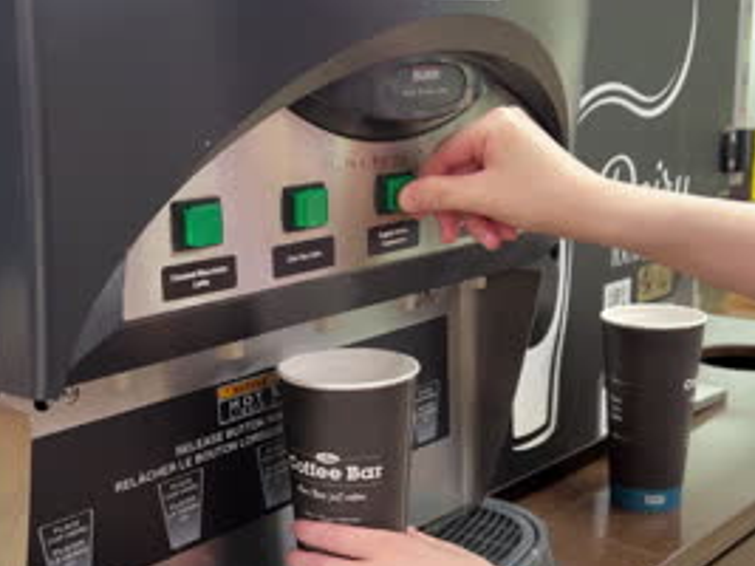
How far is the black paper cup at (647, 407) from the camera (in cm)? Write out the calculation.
Edge pixels: (653, 303), (653, 511)
True size ≈ 19.3 cm
Size in the image = 511 - 303 = 208 px
Focal length ≈ 1100 px
Distance from the camera = focal length × true size / size in the image = 1100 × 19.3 / 208 = 102.1 cm
